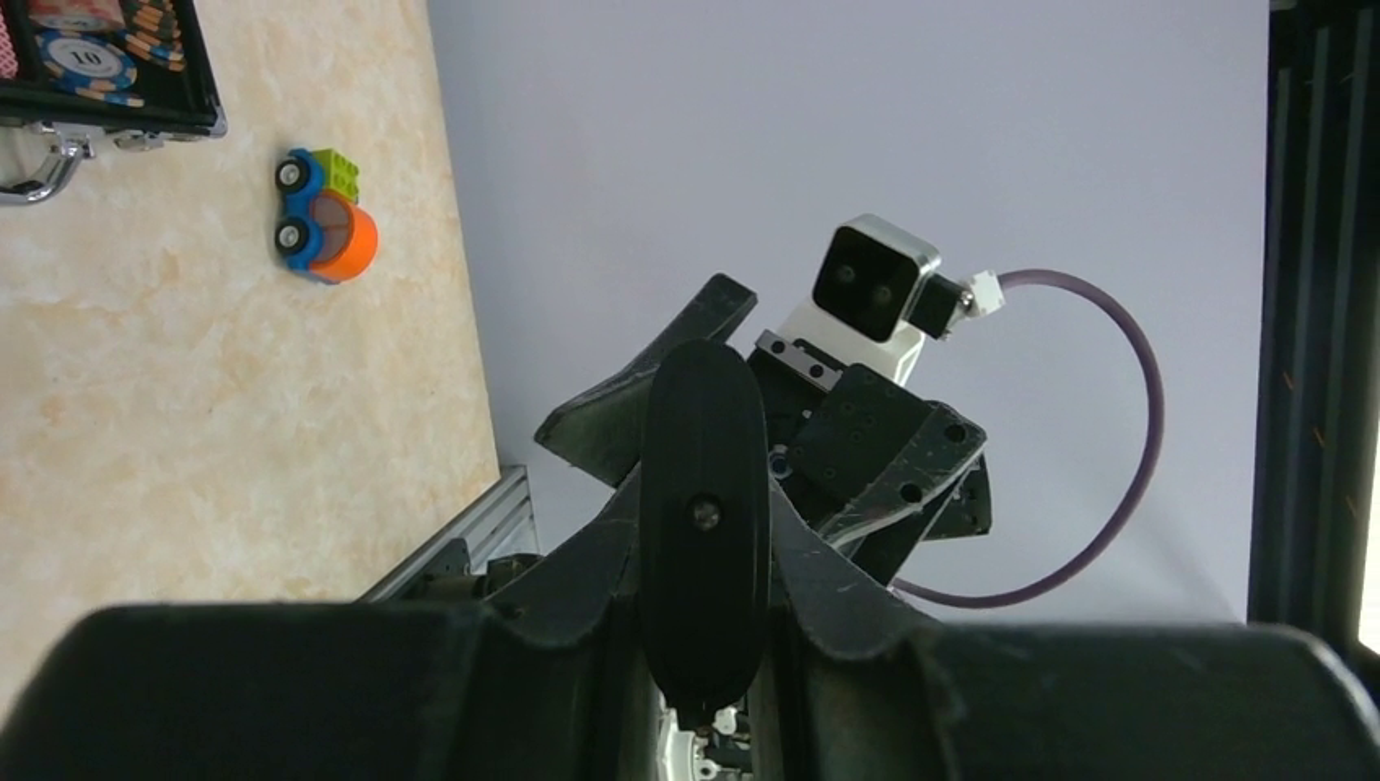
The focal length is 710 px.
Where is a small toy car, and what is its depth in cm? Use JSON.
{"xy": [327, 231], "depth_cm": 52.5}
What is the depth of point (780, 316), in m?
0.89
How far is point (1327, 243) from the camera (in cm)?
236.6
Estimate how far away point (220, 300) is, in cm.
46.2
